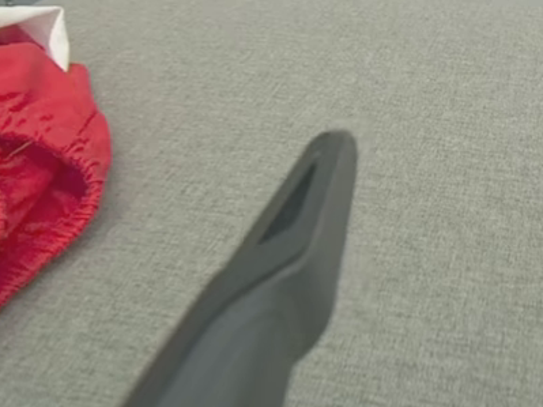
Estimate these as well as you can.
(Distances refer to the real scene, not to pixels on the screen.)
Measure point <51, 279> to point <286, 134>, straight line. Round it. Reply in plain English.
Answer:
Straight line: 10 cm.
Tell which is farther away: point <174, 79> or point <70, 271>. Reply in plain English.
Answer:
Point <174, 79>.
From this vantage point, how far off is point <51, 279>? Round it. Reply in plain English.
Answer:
25 cm or so.
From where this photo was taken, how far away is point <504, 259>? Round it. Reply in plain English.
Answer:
Its depth is about 22 cm.
